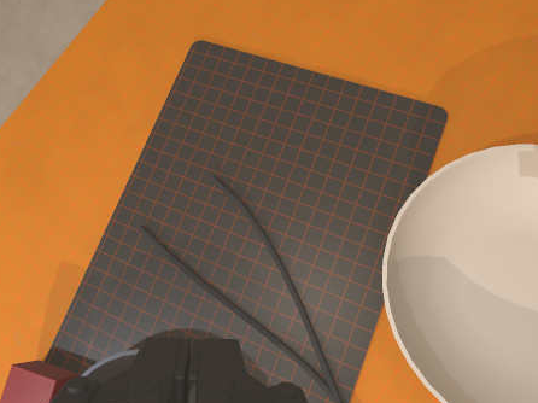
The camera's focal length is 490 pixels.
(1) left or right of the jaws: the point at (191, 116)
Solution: I'd say left.
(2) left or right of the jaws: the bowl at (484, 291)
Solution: I'd say right.
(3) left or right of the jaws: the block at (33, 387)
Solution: I'd say left.
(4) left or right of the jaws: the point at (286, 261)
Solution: I'd say right.
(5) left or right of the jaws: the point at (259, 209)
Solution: I'd say right.
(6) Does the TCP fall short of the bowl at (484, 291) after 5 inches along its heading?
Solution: Yes.
